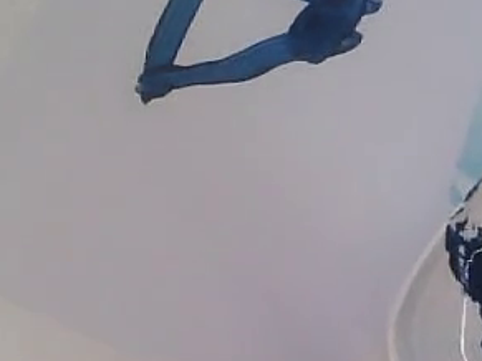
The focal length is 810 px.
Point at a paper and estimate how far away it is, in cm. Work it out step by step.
Location: (231, 234)
Edges: (31, 40), (449, 197)
Span in the image = √((449 - 31)² + (197 - 40)²) = 447 px
Actual span ≈ 20.9 cm
Distance = focal length × actual span / span in the image = 810 × 20.9 / 447 = 37.9 cm
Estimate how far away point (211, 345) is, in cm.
34.2
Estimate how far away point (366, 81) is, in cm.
40.9
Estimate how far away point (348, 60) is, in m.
0.412
